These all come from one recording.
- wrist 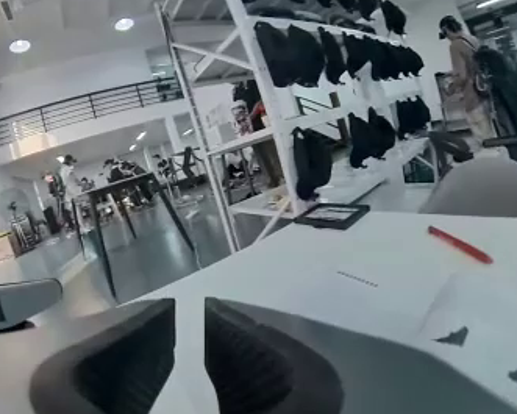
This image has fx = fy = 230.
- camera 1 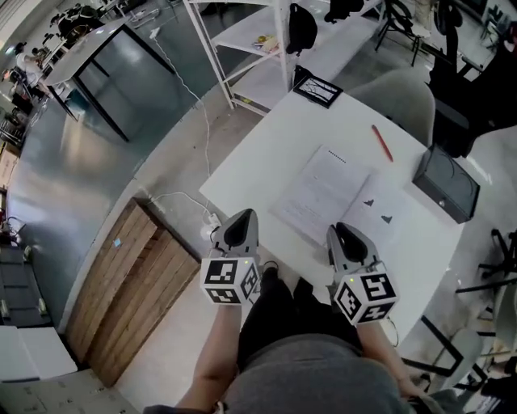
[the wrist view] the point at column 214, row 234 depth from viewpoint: 6.8 feet
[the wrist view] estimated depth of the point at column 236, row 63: 2.7 feet
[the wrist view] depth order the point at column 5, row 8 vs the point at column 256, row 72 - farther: the point at column 5, row 8
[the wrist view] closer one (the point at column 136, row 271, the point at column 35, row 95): the point at column 136, row 271
